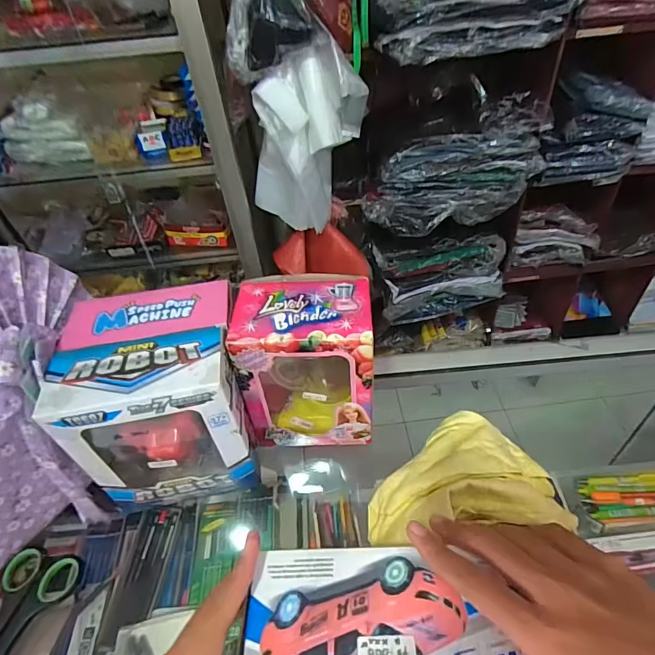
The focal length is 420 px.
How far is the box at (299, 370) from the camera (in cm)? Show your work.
Edge pixels: (299, 274), (299, 447)
Actual size: about 15.4 cm
Apparent size = 447 - 274 = 173 px
Depth = focal length * actual size / apparent size = 420 * 15.4 / 173 = 37.4 cm
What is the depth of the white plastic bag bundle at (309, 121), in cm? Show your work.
Edge pixels: (332, 38), (270, 214)
Actual size: about 39.1 cm
Apparent size = sqrt((332 - 270)^2 + (214 - 38)^2) = 187 px
Depth = focal length * actual size / apparent size = 420 * 39.1 / 187 = 87.8 cm
